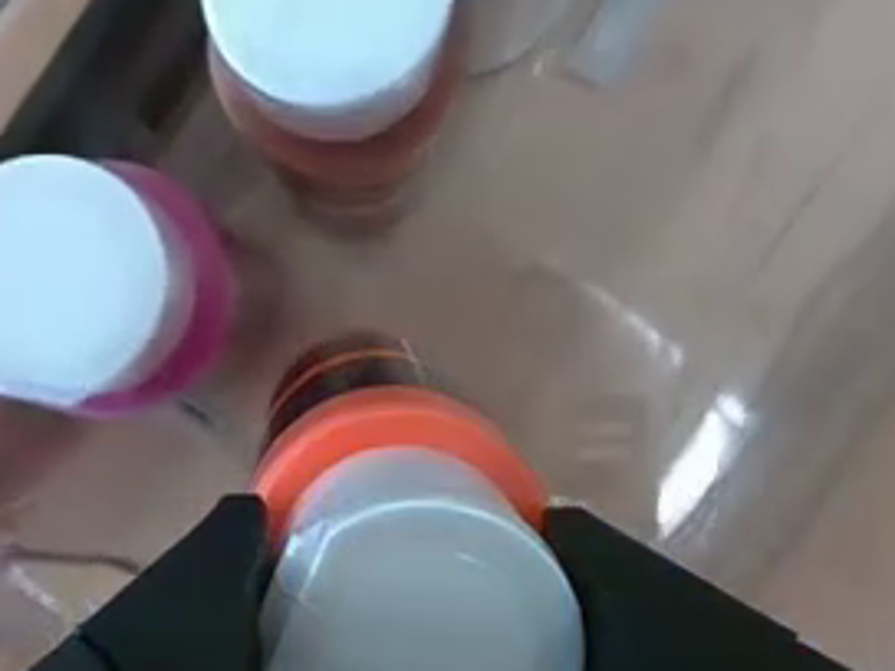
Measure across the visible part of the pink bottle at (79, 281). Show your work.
Real size ≈ 2.8 cm
Edge pixels: (54, 410), (105, 158)
Size in pixels = √((105 - 54)² + (410 - 158)²) = 257 px
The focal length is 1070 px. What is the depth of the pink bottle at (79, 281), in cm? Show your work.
Depth = focal length · real size / size in pixels = 1070 · 2.8 / 257 = 11.7 cm
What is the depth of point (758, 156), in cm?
21.0
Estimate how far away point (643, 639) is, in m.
0.077
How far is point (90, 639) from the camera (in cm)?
7.5
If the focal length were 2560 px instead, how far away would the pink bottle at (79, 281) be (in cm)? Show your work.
Depth = focal length · real size / size in pixels = 2560 · 2.8 / 257 = 27.9 cm
